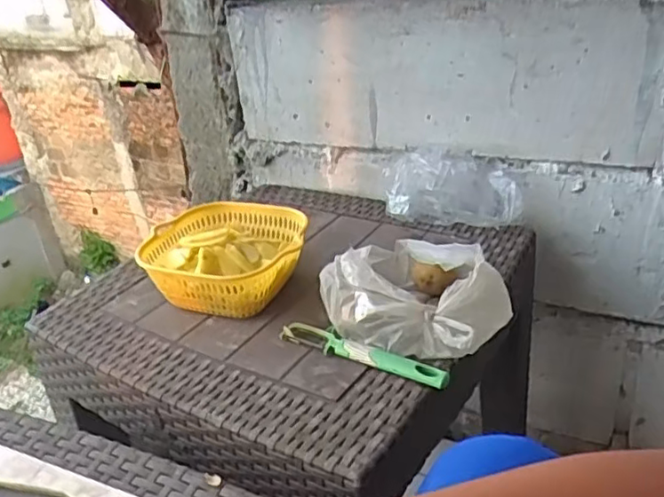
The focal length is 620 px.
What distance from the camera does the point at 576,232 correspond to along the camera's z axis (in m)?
0.85

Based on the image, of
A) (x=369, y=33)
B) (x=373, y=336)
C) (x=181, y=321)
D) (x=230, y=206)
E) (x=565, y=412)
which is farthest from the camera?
(x=565, y=412)

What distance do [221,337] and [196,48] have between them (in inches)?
21.48

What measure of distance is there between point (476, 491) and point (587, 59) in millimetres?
601

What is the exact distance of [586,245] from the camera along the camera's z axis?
85.0cm

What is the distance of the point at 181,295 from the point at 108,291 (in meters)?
0.14

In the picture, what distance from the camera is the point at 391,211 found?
79.8 centimetres

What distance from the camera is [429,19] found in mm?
832

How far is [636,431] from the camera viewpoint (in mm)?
949

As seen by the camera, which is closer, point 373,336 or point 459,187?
point 373,336

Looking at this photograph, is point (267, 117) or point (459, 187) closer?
point (459, 187)

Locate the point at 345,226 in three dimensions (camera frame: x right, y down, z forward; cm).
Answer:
(1.8, -3.0, 85.9)

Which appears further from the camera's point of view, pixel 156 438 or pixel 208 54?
pixel 208 54

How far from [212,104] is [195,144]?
0.283 feet

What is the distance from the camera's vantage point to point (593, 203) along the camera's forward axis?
0.82m

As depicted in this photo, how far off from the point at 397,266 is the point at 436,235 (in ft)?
0.44

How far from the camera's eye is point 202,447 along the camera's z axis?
574 mm

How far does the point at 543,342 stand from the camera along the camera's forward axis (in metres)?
0.96

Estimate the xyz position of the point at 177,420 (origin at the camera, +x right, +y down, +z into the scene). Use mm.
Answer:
(-143, 159, 576)

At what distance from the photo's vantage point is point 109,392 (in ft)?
2.07

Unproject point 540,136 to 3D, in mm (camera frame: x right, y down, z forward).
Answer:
(269, -145, 809)

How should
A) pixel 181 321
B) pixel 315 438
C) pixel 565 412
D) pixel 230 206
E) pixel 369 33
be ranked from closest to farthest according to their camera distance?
pixel 315 438, pixel 181 321, pixel 230 206, pixel 369 33, pixel 565 412

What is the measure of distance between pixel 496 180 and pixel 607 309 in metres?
0.25
